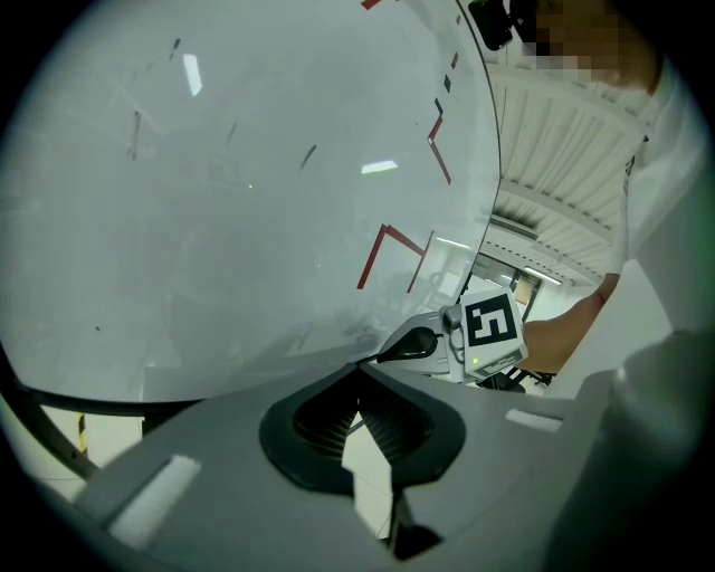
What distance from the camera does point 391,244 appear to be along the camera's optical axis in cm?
21.2

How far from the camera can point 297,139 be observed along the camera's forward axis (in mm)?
90

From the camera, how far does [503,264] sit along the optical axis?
356.5cm

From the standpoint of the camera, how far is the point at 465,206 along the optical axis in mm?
367

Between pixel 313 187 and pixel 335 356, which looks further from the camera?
pixel 335 356

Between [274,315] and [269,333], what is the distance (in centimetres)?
1.9

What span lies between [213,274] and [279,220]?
5.8cm

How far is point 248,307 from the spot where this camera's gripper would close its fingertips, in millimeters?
100

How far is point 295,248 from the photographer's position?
0.126m

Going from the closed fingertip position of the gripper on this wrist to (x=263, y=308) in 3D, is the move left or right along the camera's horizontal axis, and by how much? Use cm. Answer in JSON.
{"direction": "left", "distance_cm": 8.5}

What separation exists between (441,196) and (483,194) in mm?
393

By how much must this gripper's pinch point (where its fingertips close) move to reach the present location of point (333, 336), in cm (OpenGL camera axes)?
(-3.9, -1.3, -9.6)

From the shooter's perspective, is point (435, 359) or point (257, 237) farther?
point (435, 359)

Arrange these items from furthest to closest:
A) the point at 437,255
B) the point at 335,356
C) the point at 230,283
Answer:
the point at 437,255, the point at 335,356, the point at 230,283

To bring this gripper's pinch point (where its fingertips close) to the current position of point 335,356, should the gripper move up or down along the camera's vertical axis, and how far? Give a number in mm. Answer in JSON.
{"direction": "down", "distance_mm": 51}

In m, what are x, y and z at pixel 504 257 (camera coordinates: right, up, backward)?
(3.515, 0.641, -3.289)

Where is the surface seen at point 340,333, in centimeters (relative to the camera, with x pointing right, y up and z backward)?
(-2.3, -6.4, -21.3)

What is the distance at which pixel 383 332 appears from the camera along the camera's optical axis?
1.005 feet

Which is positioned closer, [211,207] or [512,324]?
[211,207]

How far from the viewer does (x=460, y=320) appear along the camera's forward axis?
18.4cm

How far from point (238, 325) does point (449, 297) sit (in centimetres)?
69.8

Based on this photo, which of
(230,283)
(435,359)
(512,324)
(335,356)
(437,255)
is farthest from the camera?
(437,255)

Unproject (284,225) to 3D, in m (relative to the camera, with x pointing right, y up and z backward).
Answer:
(-0.053, 0.043, -0.112)

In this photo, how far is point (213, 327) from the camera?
0.101m

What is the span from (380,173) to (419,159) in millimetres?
81

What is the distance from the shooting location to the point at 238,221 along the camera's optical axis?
0.090m

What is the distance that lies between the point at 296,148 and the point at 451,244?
1.348 feet
